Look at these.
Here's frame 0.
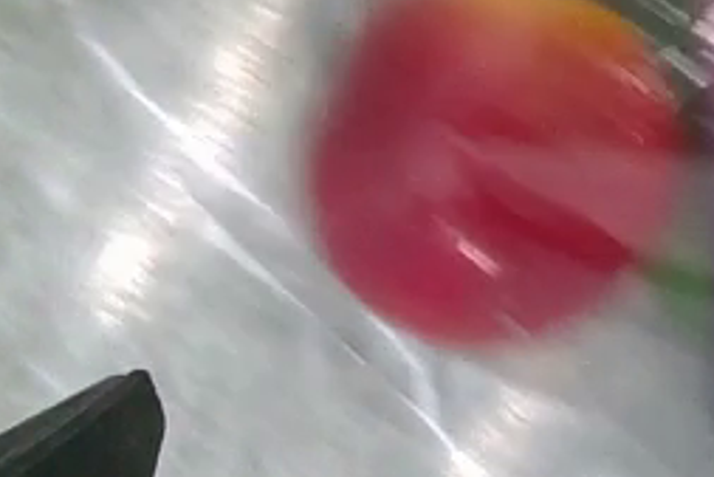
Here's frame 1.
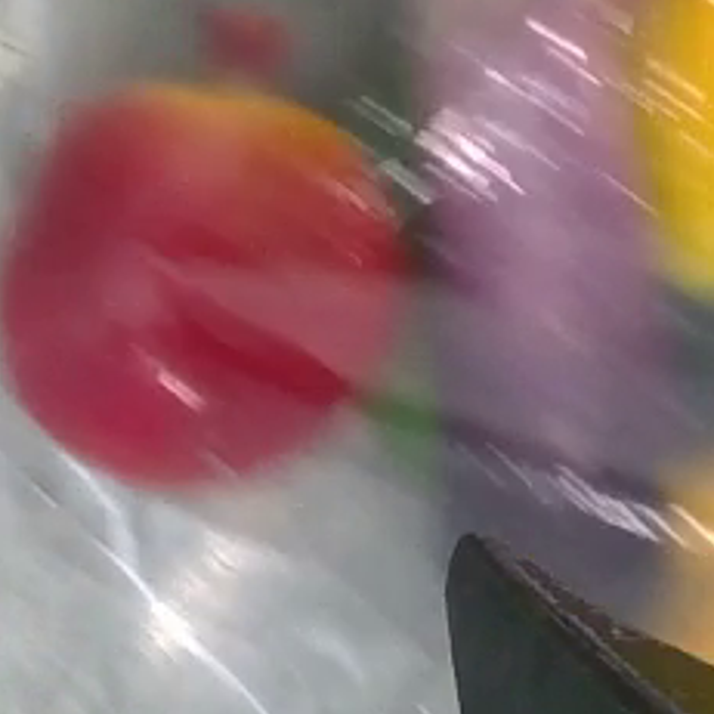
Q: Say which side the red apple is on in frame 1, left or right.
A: Left
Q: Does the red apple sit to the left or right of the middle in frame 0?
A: Right
